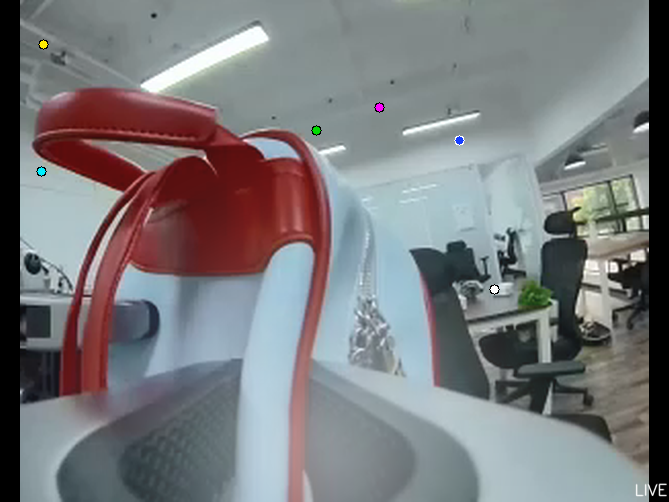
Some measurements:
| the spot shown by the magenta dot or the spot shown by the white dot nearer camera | spot shown by the white dot |
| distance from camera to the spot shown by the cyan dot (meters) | 2.28 |
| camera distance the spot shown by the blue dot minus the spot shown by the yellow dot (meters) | 3.89 |
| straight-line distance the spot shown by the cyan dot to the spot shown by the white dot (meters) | 4.19 |
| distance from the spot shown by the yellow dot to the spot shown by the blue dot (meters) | 6.37 |
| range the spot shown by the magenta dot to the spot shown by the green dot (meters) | 1.25 |
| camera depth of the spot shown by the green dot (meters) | 5.59 |
